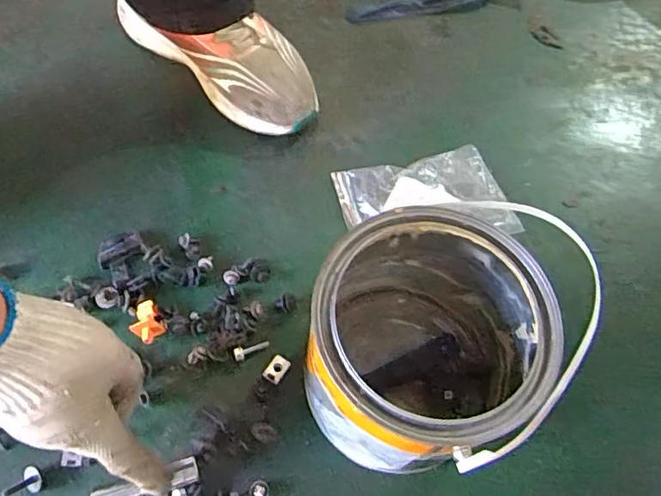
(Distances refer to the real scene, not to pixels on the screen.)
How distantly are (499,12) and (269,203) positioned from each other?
40.5 cm

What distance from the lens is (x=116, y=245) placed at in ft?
1.698

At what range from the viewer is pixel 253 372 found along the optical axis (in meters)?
0.480

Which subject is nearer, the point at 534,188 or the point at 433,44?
the point at 534,188

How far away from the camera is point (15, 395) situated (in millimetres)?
324

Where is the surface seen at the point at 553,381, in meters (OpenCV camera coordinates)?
(0.139, 0.083, 0.349)

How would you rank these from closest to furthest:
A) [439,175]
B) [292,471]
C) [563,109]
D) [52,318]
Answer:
[52,318] → [292,471] → [439,175] → [563,109]

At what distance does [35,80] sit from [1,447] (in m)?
0.404

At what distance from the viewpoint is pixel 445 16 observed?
708mm

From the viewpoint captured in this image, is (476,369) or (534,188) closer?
(476,369)

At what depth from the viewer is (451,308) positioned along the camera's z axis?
50.8 cm

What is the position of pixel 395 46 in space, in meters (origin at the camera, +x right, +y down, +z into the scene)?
(0.080, -0.248, 0.690)

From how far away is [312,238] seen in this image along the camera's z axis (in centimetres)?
54.6

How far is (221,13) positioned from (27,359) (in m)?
0.384

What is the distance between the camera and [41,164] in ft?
1.901

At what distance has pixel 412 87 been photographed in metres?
0.663

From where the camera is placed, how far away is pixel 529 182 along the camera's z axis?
0.608 meters

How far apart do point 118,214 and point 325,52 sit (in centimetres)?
31.1

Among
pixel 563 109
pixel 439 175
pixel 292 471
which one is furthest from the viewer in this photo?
pixel 563 109

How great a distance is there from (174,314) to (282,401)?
0.123m

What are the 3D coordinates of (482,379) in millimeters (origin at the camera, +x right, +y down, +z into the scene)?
(133, 115, 490)

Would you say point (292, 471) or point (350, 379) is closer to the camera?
point (350, 379)

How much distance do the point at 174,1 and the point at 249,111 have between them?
0.123 meters
